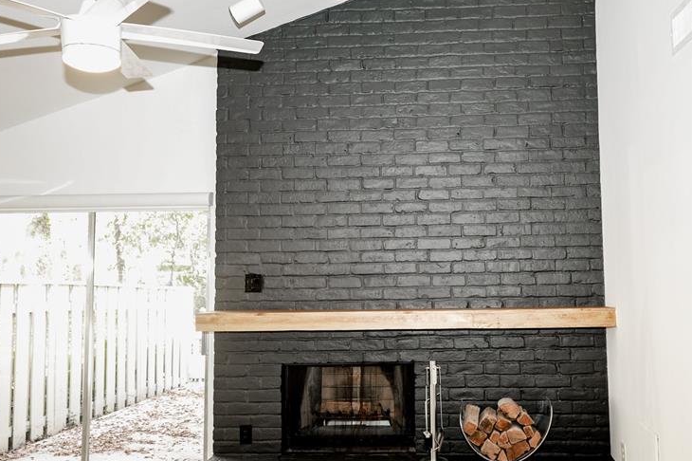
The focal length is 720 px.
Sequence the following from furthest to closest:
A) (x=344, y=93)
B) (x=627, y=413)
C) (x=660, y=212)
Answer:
(x=344, y=93), (x=627, y=413), (x=660, y=212)

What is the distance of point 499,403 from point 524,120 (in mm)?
1683

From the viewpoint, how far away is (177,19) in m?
4.06

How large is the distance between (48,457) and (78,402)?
0.39m

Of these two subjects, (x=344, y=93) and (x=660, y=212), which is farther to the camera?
(x=344, y=93)

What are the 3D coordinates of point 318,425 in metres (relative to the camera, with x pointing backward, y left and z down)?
(-4.42, 0.17, 1.20)

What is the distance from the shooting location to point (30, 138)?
473 cm

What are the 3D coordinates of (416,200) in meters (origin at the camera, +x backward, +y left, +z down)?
(-4.37, -0.43, -0.18)

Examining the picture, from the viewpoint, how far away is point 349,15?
4.53 meters

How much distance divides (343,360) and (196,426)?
3.59ft

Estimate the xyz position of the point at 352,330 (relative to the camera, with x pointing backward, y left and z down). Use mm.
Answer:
(-4123, -35, 575)

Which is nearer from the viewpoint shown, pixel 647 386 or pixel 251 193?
pixel 647 386

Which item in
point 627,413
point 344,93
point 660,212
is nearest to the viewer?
point 660,212

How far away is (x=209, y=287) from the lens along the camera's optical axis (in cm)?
463

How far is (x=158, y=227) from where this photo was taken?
4.70m

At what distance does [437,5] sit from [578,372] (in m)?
2.39

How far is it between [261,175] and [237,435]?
5.22 feet

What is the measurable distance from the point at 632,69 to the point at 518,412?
1881mm

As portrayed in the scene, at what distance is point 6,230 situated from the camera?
476 centimetres

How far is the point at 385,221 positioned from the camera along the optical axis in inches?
172

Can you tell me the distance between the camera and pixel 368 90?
14.7 feet

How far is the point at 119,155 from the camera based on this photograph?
4671mm
